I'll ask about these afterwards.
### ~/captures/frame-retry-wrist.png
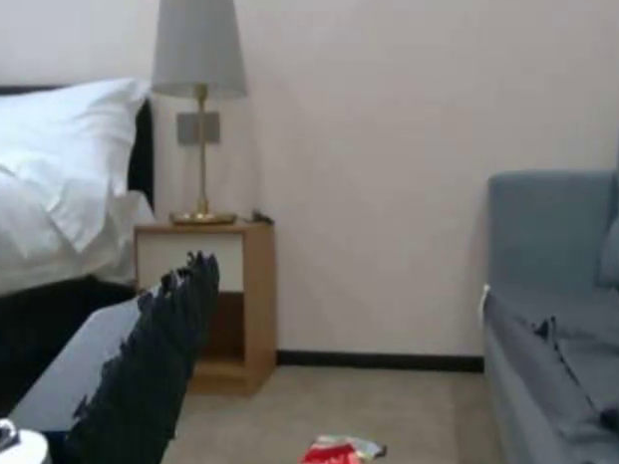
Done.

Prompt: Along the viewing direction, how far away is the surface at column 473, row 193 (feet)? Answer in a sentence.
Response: Measured from the camera, the surface at column 473, row 193 is 6.0 ft away.

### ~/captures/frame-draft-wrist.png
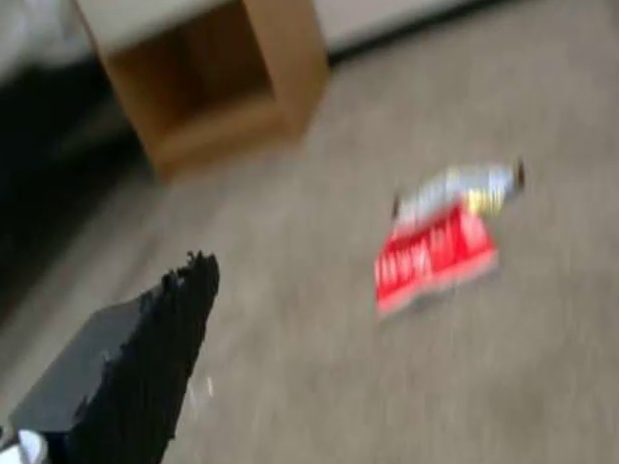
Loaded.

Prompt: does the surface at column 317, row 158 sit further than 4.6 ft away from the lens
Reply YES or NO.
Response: NO.

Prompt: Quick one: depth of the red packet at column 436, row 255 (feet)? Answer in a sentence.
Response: The red packet at column 436, row 255 has a depth from the camera of 2.1 ft.

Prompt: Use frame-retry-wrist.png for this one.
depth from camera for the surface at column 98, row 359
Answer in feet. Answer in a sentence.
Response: From where the picture was taken, the surface at column 98, row 359 is about 0.3 ft away.

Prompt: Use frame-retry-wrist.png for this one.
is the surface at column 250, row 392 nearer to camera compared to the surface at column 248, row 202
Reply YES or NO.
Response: YES.

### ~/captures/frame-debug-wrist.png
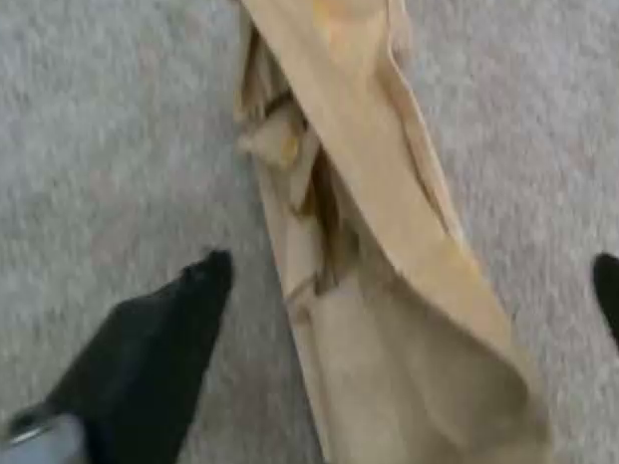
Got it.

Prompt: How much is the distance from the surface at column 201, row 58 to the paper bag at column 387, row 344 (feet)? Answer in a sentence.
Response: The distance separating the surface at column 201, row 58 and the paper bag at column 387, row 344 is roughly 0.4 ft.

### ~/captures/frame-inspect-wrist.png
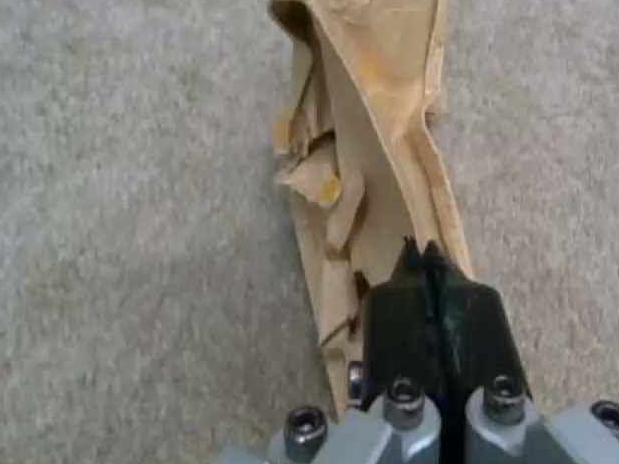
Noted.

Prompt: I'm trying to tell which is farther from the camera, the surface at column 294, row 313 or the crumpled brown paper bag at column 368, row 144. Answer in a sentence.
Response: Comparing the crumpled brown paper bag at column 368, row 144 and the surface at column 294, row 313, the more distant object is the surface at column 294, row 313.

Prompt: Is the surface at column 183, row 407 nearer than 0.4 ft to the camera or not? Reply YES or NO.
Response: NO.

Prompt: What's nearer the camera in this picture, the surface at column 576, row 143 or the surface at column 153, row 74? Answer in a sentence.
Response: Comparing how far the surface at column 576, row 143 and the surface at column 153, row 74 are from the camera, the nearer is the surface at column 153, row 74.

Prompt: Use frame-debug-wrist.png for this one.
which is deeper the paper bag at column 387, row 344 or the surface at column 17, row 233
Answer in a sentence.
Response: Seen from the camera, of the paper bag at column 387, row 344 and the surface at column 17, row 233 the further one is the surface at column 17, row 233.

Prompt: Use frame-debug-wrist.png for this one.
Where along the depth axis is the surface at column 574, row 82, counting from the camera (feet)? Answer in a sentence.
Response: The surface at column 574, row 82 is at a depth of 0.9 ft.

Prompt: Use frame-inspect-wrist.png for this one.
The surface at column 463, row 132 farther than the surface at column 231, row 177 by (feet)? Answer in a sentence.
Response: With the surface at column 231, row 177 set to zero depth, the surface at column 463, row 132 sits at 0.1 ft.

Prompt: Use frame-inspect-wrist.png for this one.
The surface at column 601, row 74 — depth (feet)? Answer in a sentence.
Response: Seen from the camera, the surface at column 601, row 74 lies at a depth of 0.9 ft.

